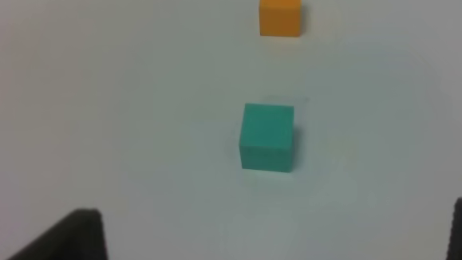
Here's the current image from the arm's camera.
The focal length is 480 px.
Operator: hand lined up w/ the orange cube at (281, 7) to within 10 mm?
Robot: Nope
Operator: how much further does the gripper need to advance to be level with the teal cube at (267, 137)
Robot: 23.4 cm
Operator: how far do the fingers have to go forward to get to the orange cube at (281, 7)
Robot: 35.9 cm
